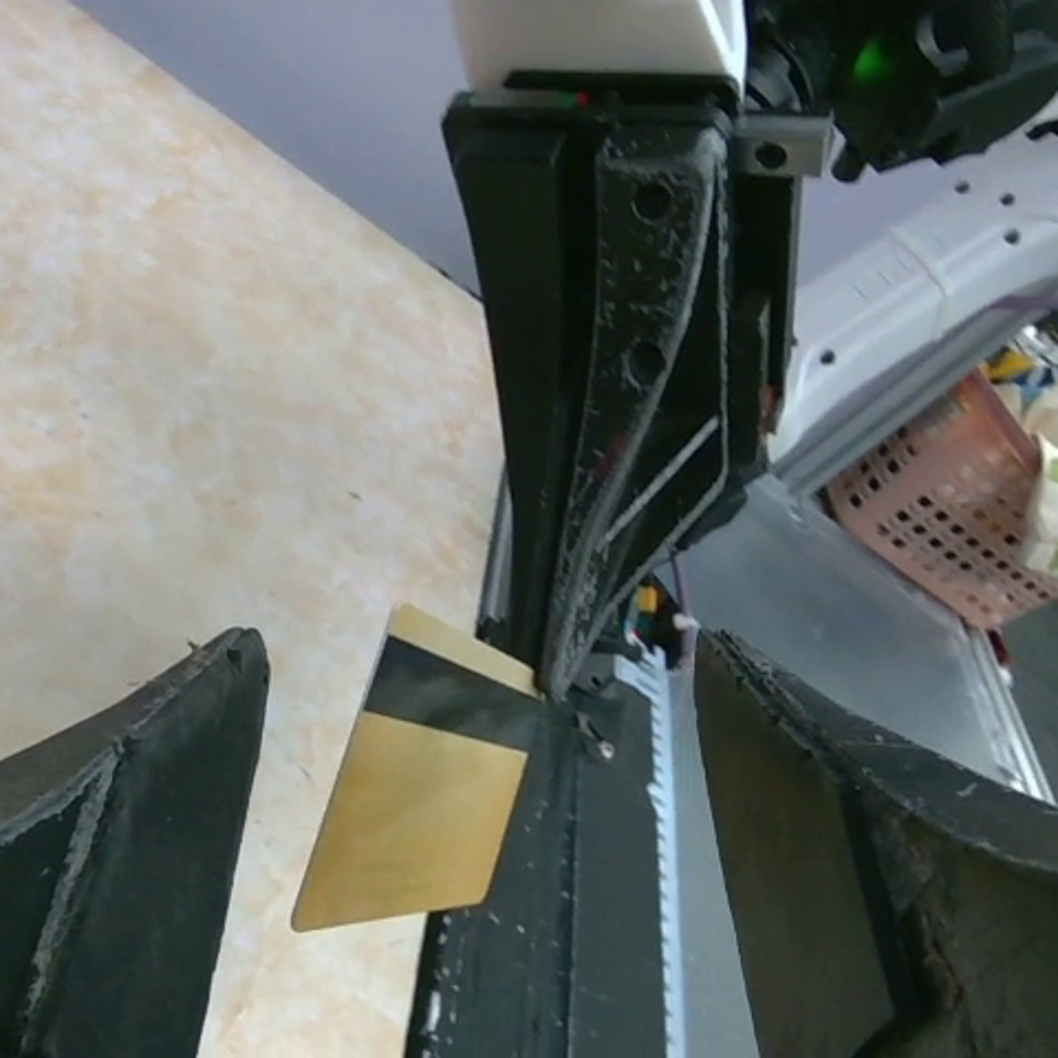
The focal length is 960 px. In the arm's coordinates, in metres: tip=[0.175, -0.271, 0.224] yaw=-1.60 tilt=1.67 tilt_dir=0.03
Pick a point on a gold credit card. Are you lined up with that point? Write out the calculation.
Gold credit card: at (411, 832)
Going straight down, the gripper lands at: (417, 712)
Offset right in the picture ≈ 0.010 m
Offset up in the picture ≈ -0.010 m
Picture right, in the arm's axes = (cos(yaw), sin(yaw)) = (cos(-1.60), sin(-1.60)) = (-0.029, -1.000)
Picture up, in the arm's axes = (-sin(yaw), cos(yaw)) = (1.000, -0.029)
Move = offset right · picture right + offset up · picture up = 0.010 · (-0.029, -1.000) + (-0.010) · (1.000, -0.029) = (-0.010, -0.010) m
Target = tip + move = (0.175, -0.271) + (-0.010, -0.010) = (0.165, -0.281) m
Distance to move = √((-0.010)² + (-0.010)²) = 0.014 m
Lined up (within 0.02 m)? 0.014 < 0.02, so yes
